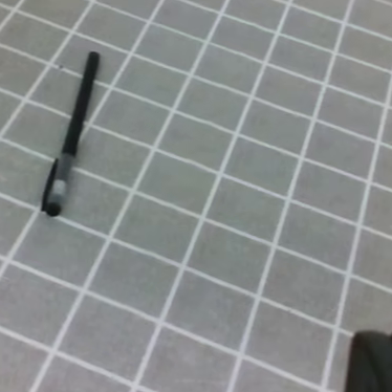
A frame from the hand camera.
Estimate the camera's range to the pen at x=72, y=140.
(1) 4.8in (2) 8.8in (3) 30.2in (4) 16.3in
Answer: (4) 16.3in
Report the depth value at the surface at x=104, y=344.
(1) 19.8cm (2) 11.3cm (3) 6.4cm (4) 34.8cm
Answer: (4) 34.8cm
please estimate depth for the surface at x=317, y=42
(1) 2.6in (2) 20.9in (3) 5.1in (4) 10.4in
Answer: (2) 20.9in
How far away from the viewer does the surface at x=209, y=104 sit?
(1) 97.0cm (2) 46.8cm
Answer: (2) 46.8cm
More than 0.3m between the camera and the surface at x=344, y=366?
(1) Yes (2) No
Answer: (1) Yes
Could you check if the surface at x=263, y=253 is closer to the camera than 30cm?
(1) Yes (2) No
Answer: (2) No
